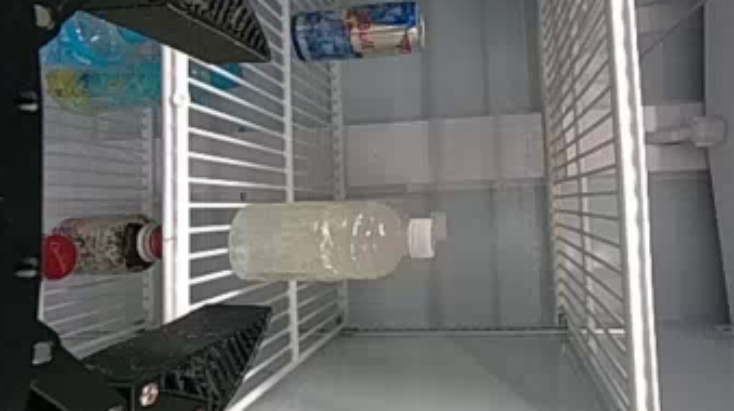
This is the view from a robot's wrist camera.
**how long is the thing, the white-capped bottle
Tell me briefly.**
I'd put the white-capped bottle at 148 mm.

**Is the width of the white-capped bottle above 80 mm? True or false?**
false

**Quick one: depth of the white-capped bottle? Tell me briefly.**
Its depth is about 337 mm.

